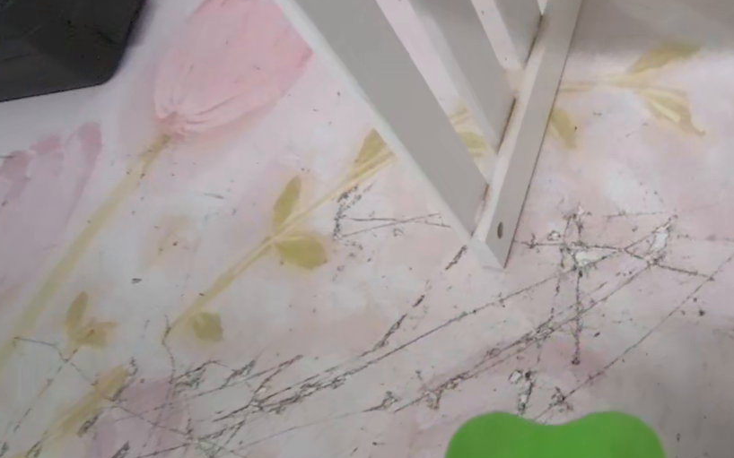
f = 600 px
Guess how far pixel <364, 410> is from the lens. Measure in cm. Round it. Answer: 22 cm
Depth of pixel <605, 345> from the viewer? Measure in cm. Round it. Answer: 18 cm
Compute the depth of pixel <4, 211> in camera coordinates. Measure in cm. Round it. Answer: 41 cm
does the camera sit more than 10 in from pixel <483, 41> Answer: nope
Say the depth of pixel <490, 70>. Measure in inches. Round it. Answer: 8 in
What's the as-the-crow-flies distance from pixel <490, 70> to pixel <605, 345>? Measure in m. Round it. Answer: 0.09 m
